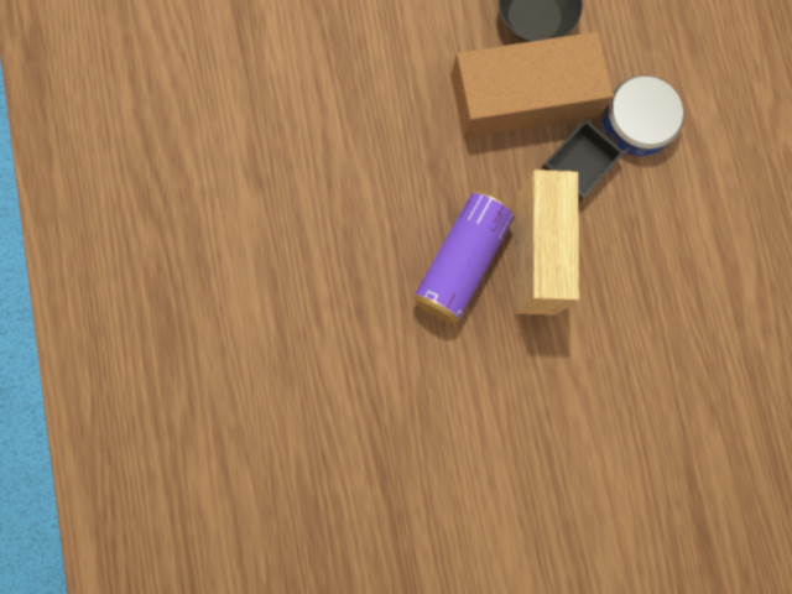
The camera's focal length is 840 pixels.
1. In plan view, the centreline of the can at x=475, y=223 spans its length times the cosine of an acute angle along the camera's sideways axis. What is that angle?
61°.
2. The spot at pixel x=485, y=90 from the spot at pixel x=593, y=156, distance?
0.15 m.
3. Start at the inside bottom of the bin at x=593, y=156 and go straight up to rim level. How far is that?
0.02 m.
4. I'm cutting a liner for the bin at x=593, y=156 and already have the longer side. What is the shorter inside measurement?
0.05 m.
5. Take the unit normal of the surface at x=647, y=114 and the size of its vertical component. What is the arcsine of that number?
90°.
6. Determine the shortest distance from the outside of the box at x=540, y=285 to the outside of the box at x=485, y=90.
0.08 m.
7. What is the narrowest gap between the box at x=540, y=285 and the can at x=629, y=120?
0.09 m.
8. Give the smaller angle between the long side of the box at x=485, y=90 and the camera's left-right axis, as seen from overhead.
11°.
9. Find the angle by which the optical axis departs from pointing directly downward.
10°.
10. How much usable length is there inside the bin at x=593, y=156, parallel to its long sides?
0.06 m.
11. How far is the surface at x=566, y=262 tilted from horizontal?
0°.
